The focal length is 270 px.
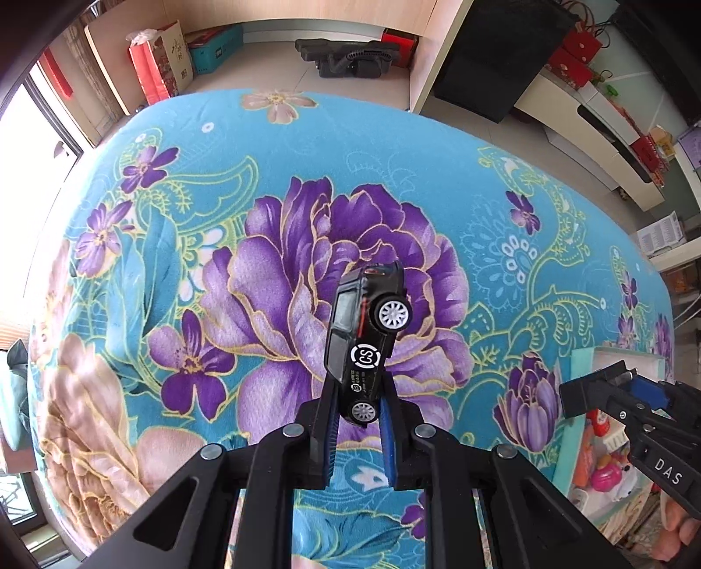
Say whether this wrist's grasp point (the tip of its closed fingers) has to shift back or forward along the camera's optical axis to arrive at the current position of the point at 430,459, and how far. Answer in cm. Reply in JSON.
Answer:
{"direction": "back", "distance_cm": 6.8}

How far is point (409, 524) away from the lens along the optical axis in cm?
15.3

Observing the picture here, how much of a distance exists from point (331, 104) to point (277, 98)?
5.7cm

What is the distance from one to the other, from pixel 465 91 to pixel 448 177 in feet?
3.303

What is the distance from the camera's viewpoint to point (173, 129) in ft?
0.598

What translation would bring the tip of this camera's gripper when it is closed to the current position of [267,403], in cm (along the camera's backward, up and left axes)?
(-2.9, -2.7, 5.6)

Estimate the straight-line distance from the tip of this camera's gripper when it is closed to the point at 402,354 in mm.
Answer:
60

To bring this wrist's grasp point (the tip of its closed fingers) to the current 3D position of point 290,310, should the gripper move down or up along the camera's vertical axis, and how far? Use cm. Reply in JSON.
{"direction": "up", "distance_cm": 3.3}

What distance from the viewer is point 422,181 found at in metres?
0.205

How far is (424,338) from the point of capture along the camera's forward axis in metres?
0.186

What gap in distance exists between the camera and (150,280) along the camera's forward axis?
15.7 cm

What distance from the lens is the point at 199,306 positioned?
0.160 m

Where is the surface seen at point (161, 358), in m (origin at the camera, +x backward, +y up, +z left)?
(-0.146, -0.034, 0.132)

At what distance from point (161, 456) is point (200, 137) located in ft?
0.902

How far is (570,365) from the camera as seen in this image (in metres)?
0.203

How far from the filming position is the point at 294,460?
6.4cm

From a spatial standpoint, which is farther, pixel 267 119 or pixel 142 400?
pixel 267 119

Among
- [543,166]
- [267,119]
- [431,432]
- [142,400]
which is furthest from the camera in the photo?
[543,166]

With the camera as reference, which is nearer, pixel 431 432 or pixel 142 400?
pixel 431 432

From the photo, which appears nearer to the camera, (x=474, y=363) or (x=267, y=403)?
(x=267, y=403)

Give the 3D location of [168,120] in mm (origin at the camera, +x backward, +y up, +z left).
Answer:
(-184, 204, 202)

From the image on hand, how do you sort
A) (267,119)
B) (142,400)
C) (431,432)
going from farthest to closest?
(267,119) → (142,400) → (431,432)

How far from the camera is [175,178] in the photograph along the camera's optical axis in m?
0.175

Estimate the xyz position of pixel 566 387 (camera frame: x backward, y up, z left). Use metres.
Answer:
(-0.188, -0.075, -0.198)

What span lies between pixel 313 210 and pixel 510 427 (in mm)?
236

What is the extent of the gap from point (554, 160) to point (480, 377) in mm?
1379

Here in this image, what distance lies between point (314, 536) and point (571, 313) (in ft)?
1.000
